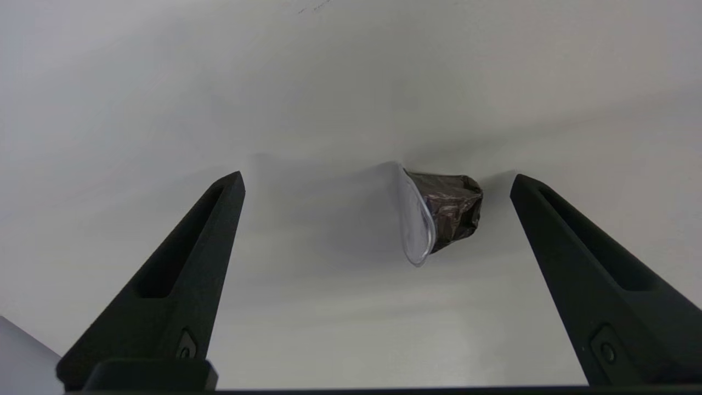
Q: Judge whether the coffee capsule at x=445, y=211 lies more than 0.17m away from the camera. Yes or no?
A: no
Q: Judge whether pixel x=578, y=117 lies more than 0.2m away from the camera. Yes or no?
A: no
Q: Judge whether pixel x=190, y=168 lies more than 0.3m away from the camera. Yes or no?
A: no
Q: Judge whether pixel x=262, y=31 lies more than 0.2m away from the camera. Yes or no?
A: no
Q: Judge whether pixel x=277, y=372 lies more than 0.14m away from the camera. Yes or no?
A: yes
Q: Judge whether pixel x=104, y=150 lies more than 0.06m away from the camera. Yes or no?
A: yes
